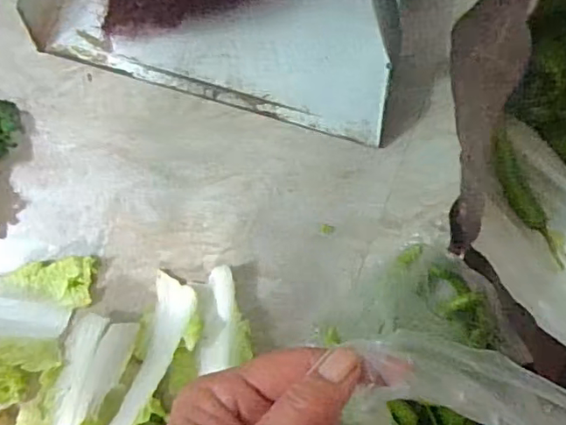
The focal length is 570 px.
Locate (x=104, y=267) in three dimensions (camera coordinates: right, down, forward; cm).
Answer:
(-15.9, 5.2, 52.5)

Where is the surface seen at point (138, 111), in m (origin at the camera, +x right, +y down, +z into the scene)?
(-0.126, -0.087, 0.531)

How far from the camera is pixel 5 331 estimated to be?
50.6cm

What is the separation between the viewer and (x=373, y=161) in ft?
1.639

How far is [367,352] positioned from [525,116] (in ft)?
0.816

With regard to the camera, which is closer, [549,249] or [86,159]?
[549,249]

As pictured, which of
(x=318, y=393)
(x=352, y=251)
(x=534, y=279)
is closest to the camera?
(x=318, y=393)

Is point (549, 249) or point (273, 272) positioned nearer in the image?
point (549, 249)

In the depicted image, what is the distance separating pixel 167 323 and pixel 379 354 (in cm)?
31.5

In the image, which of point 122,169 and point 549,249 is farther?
point 122,169

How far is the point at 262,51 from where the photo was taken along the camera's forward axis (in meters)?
0.504

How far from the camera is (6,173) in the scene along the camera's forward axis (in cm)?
54.1

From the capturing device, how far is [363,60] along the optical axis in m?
0.494

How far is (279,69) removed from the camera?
506 millimetres

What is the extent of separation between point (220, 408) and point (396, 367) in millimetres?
74

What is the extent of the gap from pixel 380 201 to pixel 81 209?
10.48 inches

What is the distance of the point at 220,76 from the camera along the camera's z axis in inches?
20.13

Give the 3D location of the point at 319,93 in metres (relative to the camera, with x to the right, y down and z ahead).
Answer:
(0.034, -0.102, 0.507)

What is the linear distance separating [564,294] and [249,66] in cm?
31.6

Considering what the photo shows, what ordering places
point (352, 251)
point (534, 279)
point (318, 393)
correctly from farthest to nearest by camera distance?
point (352, 251) → point (534, 279) → point (318, 393)

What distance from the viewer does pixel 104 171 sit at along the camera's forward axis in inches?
20.71

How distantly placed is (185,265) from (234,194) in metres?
0.079

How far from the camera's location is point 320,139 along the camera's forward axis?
50.7 cm
